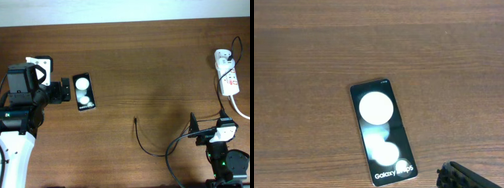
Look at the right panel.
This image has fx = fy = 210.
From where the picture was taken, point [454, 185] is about 9 centimeters away.
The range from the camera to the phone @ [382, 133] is 33 centimeters.
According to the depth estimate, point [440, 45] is 41 centimeters from the camera.
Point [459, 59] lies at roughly 40 centimeters from the camera.
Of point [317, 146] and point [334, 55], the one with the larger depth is point [334, 55].
